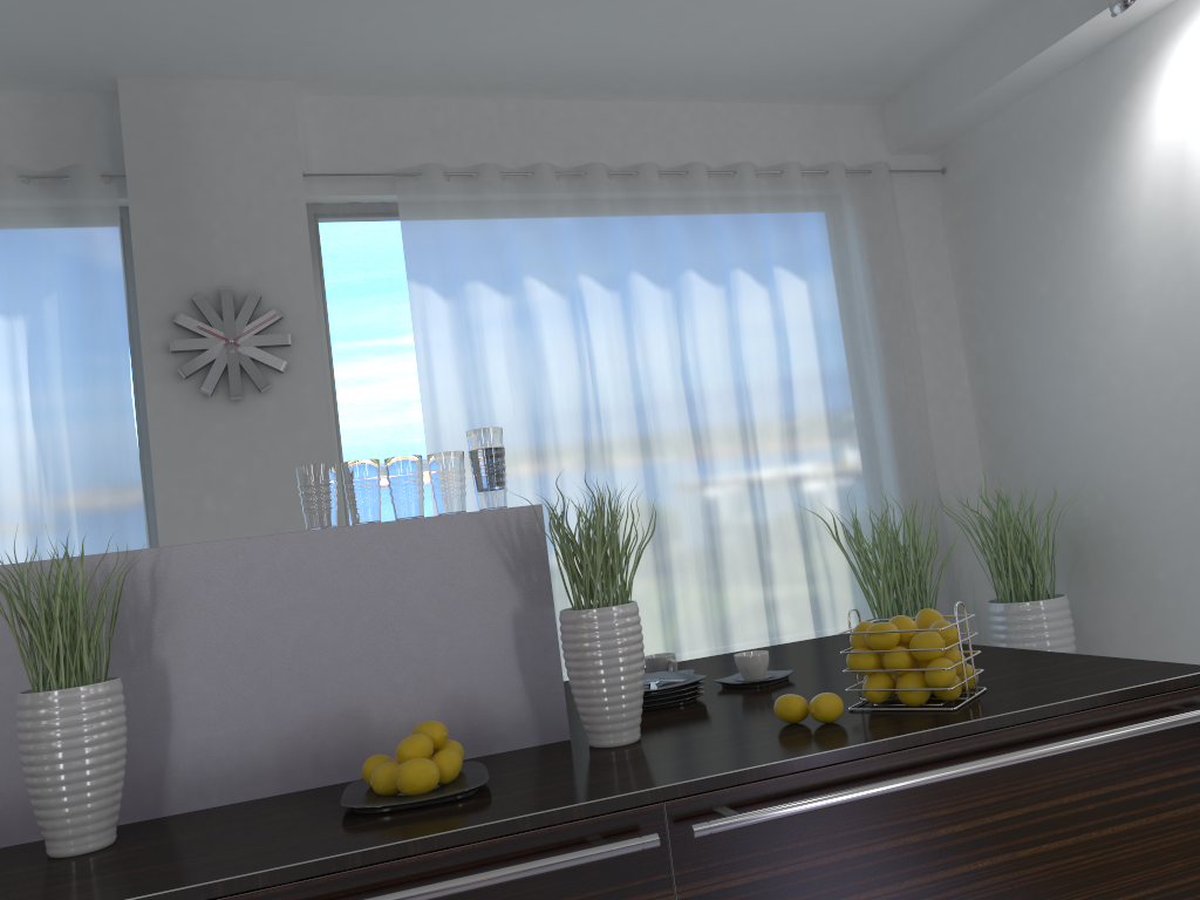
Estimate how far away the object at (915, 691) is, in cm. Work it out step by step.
Opposite edges: (913, 670), (913, 707)
True size ≈ 6.7 cm
Size in pixels = 707 - 670 = 37 px
Focal length ≈ 1040 px
Depth = focal length · true size / size in pixels = 1040 · 6.7 / 37 = 188.3 cm
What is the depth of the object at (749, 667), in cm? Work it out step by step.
Opposite edges: (716, 680), (792, 673)
True size ≈ 17.3 cm
Size in pixels = √((792 - 716)² + (680 - 673)²) = 76 px
Depth = focal length · true size / size in pixels = 1040 · 17.3 / 76 = 236.7 cm
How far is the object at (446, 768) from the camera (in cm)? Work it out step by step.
Opposite edges: (442, 749), (452, 781)
True size ≈ 5.5 cm
Size in pixels = √((452 - 442)² + (781 - 749)²) = 34 px
Depth = focal length · true size / size in pixels = 1040 · 5.5 / 34 = 168.2 cm
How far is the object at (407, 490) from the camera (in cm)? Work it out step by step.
Opposite edges: (402, 456), (410, 518)
True size ≈ 11.8 cm
Size in pixels = √((410 - 402)² + (518 - 456)²) = 63 px
Depth = focal length · true size / size in pixels = 1040 · 11.8 / 63 = 194.8 cm
